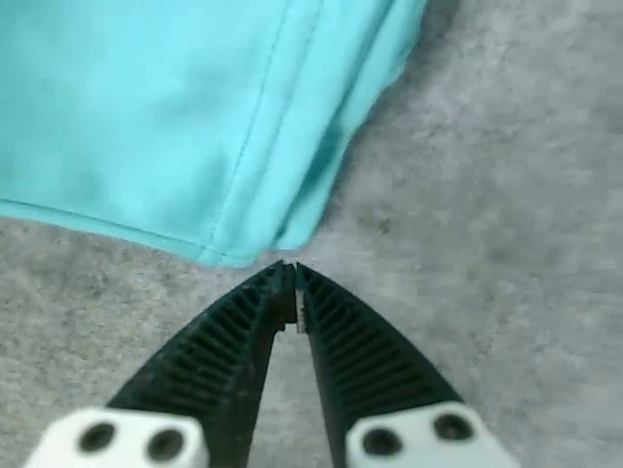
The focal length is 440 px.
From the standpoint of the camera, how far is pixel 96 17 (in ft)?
0.368

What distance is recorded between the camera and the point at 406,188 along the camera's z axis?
0.143 meters

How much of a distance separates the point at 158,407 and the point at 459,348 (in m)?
0.125

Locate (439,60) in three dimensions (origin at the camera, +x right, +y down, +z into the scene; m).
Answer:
(0.038, -0.048, 0.127)

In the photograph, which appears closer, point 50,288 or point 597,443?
point 50,288

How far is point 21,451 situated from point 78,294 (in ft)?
0.278

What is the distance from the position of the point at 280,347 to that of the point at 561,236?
4.19 inches

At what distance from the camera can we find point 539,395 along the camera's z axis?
0.597 feet

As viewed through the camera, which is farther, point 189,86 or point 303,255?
point 303,255

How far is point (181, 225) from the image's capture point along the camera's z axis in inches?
5.07

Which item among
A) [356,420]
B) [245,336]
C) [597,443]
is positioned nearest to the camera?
[356,420]

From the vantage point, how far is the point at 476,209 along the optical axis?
0.146 metres

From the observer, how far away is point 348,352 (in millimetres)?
95

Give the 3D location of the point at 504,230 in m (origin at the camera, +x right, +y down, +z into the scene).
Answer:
(0.067, 0.001, 0.150)

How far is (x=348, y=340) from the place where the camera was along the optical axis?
0.099 metres

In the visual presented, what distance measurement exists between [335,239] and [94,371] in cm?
10.5

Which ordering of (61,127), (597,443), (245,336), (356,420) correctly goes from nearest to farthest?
(356,420), (245,336), (61,127), (597,443)

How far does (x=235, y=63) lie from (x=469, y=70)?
67 millimetres

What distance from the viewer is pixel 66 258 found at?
0.489 feet

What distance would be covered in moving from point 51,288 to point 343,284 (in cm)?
10.1

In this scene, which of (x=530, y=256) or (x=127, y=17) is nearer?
(x=127, y=17)

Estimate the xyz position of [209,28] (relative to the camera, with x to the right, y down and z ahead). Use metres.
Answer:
(-0.024, -0.050, 0.110)

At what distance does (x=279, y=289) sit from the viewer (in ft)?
0.394
